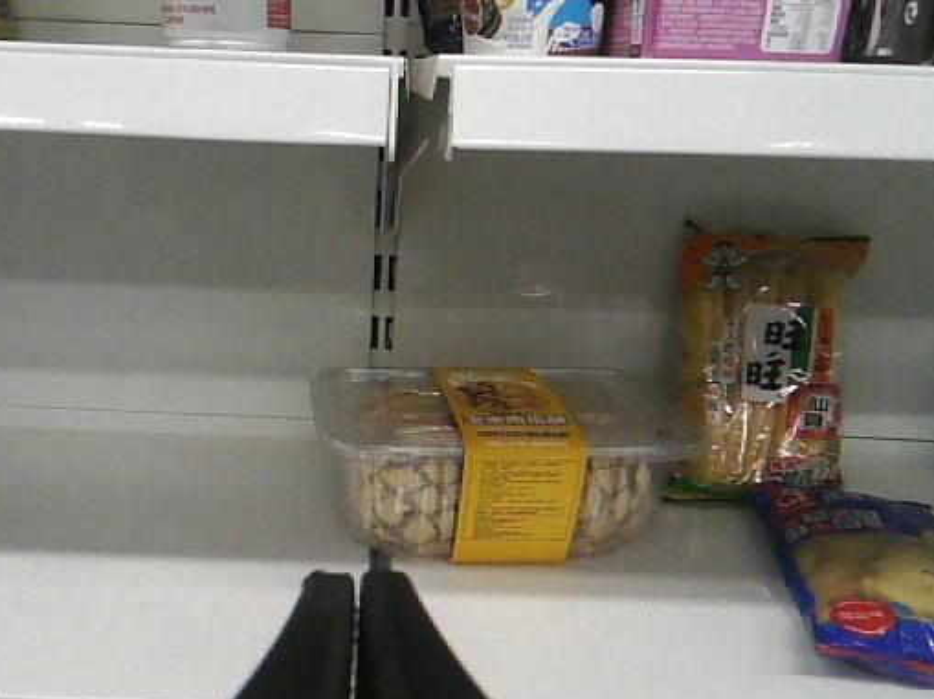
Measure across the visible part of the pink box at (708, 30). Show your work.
Physical span ~ 10.0 cm
Edges: (610, 30), (845, 30)
Span in pixels = 845 - 610 = 235 px
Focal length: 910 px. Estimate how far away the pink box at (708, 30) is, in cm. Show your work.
Depth = focal length * physical span / span in pixels = 910 * 10.0 / 235 = 38.7 cm
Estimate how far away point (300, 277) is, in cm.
72.3
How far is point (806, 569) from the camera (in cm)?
52.9
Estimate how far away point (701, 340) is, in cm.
66.9
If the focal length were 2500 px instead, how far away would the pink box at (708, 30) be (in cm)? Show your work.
Depth = focal length * physical span / span in pixels = 2500 * 10.0 / 235 = 106.4 cm
